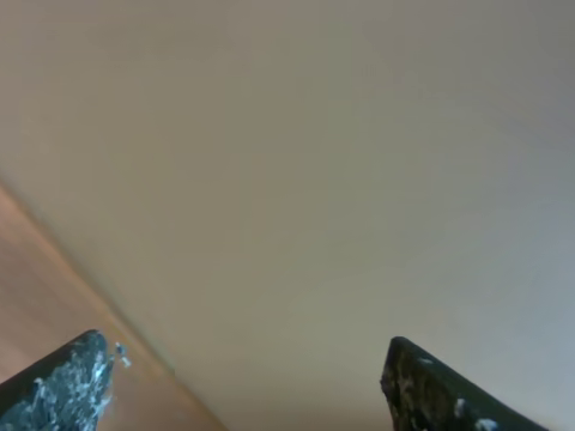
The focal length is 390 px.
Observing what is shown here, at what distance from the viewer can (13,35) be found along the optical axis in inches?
13.41

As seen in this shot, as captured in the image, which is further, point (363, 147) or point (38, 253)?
point (38, 253)

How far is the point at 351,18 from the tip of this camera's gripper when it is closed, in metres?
0.33

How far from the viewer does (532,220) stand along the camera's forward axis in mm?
475

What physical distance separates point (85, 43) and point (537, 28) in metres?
0.40

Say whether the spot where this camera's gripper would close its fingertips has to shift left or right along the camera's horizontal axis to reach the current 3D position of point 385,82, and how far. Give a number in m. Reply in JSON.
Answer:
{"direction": "right", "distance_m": 0.101}

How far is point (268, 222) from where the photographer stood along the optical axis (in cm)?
47.4

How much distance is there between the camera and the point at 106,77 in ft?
1.20

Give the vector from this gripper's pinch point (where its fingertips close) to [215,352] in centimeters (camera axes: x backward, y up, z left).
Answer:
(-54.1, -19.4, 11.1)

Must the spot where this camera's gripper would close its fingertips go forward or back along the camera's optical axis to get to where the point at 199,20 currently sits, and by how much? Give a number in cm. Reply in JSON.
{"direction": "forward", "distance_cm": 24.5}

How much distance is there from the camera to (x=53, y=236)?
1.606 ft

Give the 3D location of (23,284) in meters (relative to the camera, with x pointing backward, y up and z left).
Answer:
(-0.436, -0.083, 0.317)

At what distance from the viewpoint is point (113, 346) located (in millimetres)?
553

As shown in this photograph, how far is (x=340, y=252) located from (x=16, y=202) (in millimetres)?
413

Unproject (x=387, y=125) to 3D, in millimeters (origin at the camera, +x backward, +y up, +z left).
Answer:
(-400, 91, -99)

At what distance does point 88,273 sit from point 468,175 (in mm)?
506

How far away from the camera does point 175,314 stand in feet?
1.90

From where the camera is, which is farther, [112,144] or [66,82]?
[112,144]

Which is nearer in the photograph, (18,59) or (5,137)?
(18,59)

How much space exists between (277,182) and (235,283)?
6.89 inches

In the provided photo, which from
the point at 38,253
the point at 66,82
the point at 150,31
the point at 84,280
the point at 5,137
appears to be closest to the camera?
the point at 150,31

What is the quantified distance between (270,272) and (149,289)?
0.18 metres

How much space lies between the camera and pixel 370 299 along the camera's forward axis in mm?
554

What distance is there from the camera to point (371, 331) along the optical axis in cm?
59.5

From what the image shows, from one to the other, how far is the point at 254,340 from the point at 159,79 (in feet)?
1.37

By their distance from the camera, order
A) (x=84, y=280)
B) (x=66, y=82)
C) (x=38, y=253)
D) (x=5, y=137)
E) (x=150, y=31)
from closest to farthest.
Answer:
1. (x=150, y=31)
2. (x=66, y=82)
3. (x=5, y=137)
4. (x=38, y=253)
5. (x=84, y=280)

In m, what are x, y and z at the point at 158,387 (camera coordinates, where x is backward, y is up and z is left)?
(-0.627, -0.287, 0.215)
